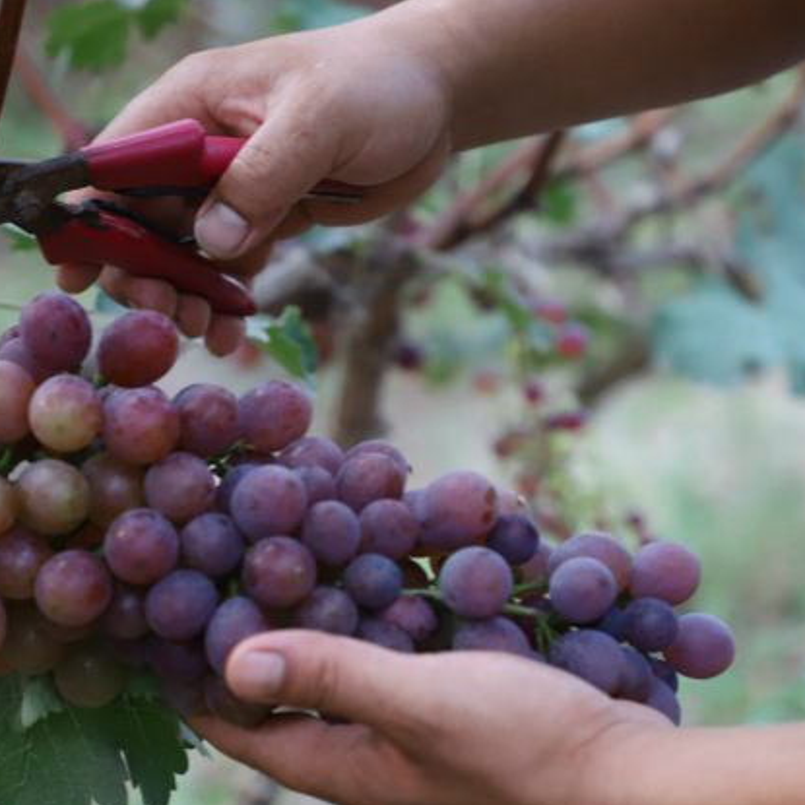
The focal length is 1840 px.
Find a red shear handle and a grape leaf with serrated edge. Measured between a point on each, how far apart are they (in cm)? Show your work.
Red shear handle: at (179, 161), depth ≈ 58.1 cm
Grape leaf with serrated edge: at (59, 747), depth ≈ 53.4 cm
Gap across the image ≈ 18.1 cm
Depth gap = 58.1 - 53.4 = 4.7 cm
Distance = √(gap across the image² + depth gap²) = √(18.1² + 4.7²) = 18.7 cm
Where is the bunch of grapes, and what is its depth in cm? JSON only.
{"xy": [224, 534], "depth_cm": 49.4}
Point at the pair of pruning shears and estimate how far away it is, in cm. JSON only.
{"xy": [90, 218], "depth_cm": 58.9}
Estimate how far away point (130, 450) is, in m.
0.493
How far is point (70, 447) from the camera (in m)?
0.490
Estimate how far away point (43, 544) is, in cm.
49.8
